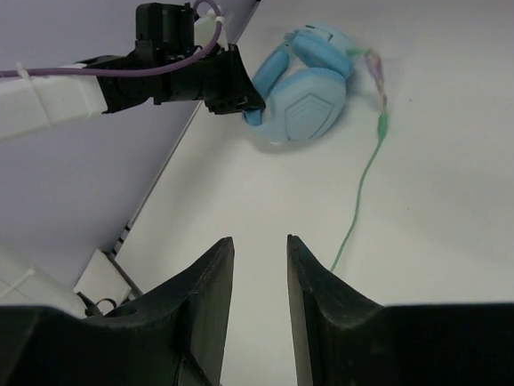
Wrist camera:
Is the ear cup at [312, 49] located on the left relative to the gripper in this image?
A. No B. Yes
A
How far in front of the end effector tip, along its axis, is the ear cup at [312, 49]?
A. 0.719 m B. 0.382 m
B
